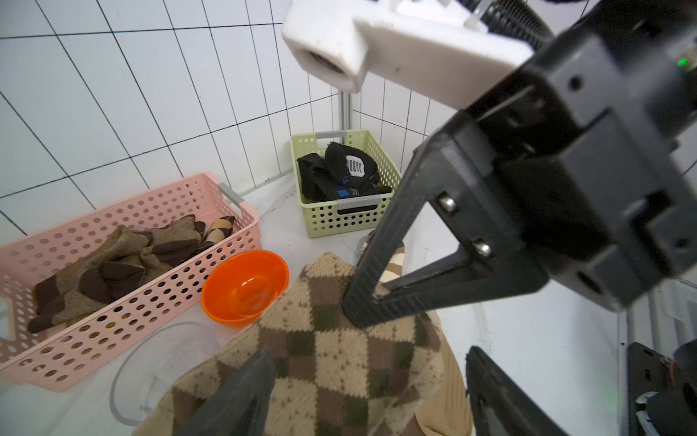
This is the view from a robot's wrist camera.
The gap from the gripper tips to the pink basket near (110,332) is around 36.8cm.
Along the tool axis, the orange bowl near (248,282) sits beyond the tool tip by 22.8cm.
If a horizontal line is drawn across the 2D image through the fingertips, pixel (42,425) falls below it.
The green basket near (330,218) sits 37.3cm from the gripper's fingertips.
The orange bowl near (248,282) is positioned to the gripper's left.
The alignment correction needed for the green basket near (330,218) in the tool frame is 5.5cm to the left and 12.0cm down.
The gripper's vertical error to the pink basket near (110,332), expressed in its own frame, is 15.8cm down.
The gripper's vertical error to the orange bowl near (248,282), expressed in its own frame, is 16.1cm down.
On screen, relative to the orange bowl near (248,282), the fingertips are lower.
